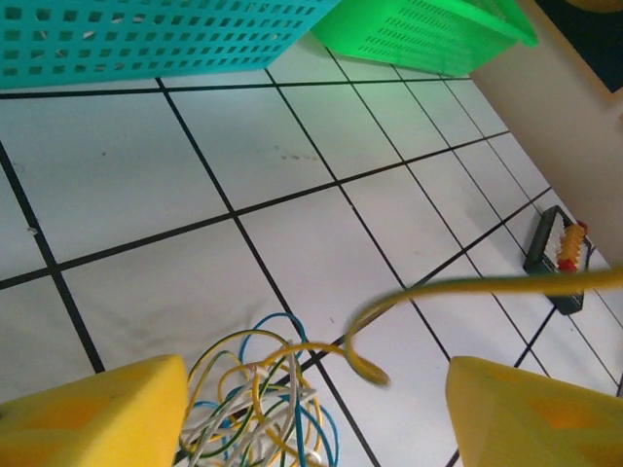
Question: For the green basket seen at [438, 36] to reach the teal basket seen at [56, 41], which depth direction relative to the camera is needed: farther or closer?
Answer: closer

Question: Quick check: is the green basket seen at [438, 36] to the left of the end effector?
Answer: no

Question: hey, in this photo is the green basket seen at [438, 36] on the left or right side of the teal basket seen at [56, 41]?
Answer: right

